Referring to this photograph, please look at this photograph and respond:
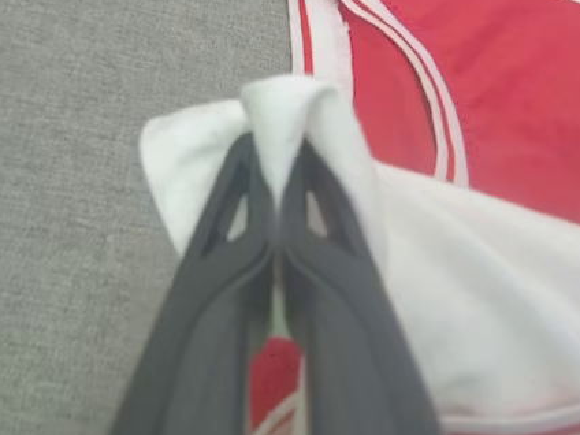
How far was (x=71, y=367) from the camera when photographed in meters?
0.172

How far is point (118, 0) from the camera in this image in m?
0.235

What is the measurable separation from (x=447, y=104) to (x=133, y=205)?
0.120 meters

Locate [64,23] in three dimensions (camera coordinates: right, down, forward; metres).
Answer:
(-0.076, -0.066, 0.222)

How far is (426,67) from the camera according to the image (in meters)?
0.252

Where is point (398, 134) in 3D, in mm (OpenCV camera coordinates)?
(38, -29, 232)

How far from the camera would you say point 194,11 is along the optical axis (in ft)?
0.797

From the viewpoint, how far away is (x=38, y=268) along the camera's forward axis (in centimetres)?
18.0

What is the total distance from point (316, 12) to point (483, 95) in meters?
0.073

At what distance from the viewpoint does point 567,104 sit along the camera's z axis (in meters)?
0.261

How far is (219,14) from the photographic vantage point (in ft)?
0.808

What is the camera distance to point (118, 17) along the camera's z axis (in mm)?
230

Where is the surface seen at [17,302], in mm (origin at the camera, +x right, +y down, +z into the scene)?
(-68, 21, 175)

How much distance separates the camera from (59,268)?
0.596 feet
